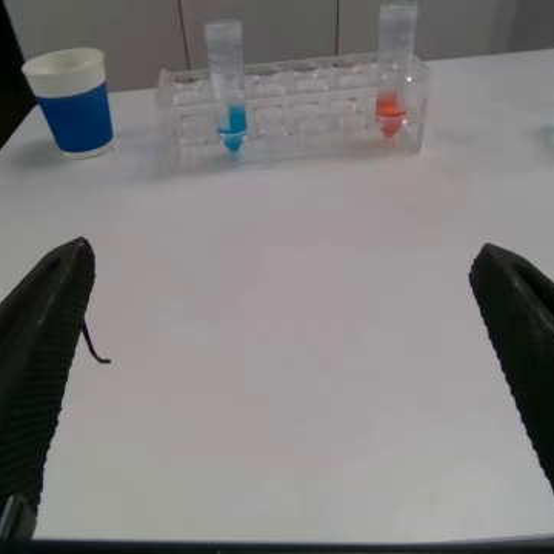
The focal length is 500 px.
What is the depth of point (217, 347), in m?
0.301
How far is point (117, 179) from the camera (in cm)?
47.3
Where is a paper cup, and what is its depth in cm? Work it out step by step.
Pixel: (65, 74)
Edges: (61, 51), (74, 157)
Span in pixels = √((74 - 61)² + (157 - 51)²) = 107 px
Actual span ≈ 10.4 cm
Distance = focal length × actual span / span in pixels = 500 × 10.4 / 107 = 48.6 cm
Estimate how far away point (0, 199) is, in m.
0.464
